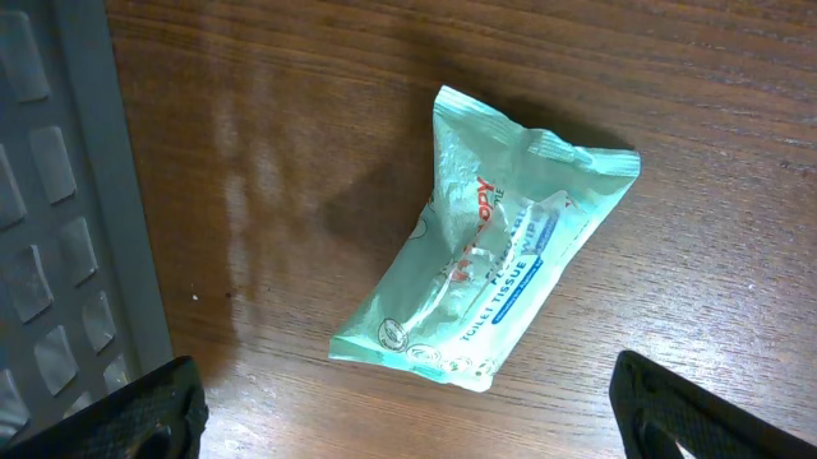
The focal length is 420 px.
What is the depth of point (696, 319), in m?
0.190
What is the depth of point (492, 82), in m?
0.162
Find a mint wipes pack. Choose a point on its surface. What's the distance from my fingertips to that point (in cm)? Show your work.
Where the fingertips would meet: at (405, 376), depth ~ 9.5 cm
Mint wipes pack: at (529, 190), depth ~ 14.5 cm
Ahead = object depth - fingertip depth = 14.5 - 9.5 = 5.0 cm
Right of the fingertips ~ 4.3 cm
Down from the fingertips ~ -4.8 cm
Distance = sqrt(ahead**2 + right**2 + down**2) = sqrt(5.0**2 + 4.3**2 + (-4.8)**2) = 8.2 cm
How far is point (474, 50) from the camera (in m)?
0.158
